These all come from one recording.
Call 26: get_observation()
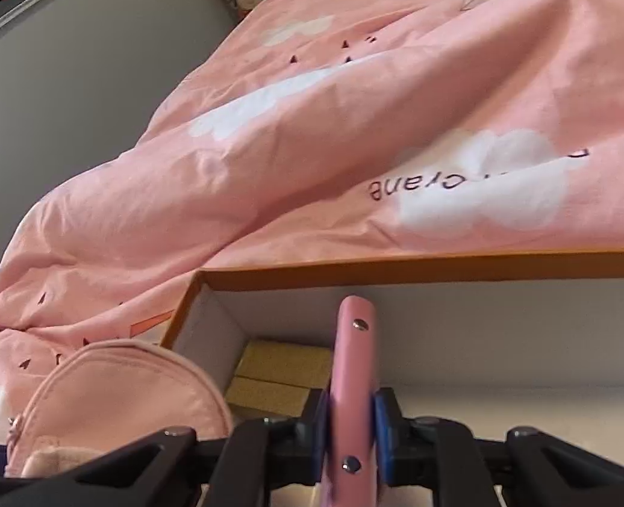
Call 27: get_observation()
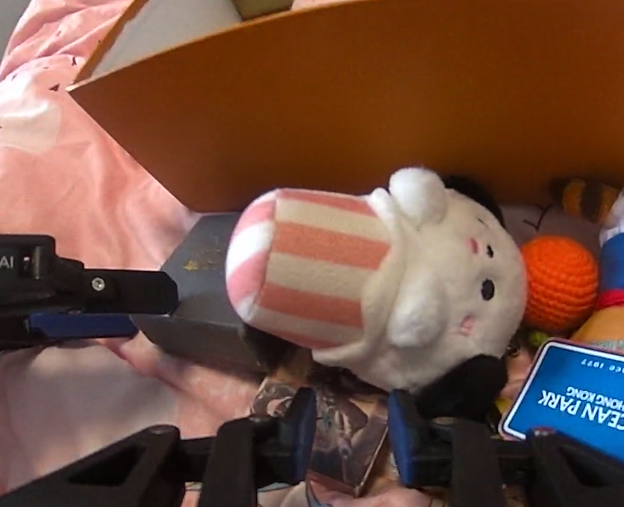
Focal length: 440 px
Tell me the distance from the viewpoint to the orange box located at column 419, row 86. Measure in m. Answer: 0.152 meters
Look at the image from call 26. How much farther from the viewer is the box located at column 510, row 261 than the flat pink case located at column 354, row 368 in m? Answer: 0.030 meters
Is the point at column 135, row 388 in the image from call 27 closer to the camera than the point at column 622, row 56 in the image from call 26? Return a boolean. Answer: true
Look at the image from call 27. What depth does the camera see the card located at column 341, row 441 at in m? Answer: 0.166 meters
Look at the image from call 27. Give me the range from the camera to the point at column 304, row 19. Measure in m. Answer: 0.137 meters
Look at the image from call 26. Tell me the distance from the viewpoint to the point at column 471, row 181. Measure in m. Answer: 0.292 meters
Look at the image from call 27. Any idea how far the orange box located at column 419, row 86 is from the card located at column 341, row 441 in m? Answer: 0.138 meters
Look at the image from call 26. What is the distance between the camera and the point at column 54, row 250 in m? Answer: 0.439 meters
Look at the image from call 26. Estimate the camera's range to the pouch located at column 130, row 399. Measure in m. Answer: 0.146 meters
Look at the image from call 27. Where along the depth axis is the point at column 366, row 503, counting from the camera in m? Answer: 0.155 meters
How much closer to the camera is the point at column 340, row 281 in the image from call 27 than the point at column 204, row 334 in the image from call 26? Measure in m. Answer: 0.096 meters
